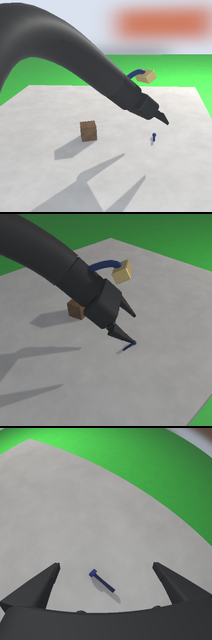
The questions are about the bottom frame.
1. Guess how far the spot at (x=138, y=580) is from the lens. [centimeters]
17 centimeters.
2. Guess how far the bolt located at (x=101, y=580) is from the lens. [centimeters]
16 centimeters.
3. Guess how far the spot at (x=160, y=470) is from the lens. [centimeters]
140 centimeters.
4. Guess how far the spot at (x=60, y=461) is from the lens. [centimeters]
27 centimeters.
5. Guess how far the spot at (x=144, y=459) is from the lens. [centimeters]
147 centimeters.
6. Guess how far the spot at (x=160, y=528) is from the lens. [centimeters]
22 centimeters.
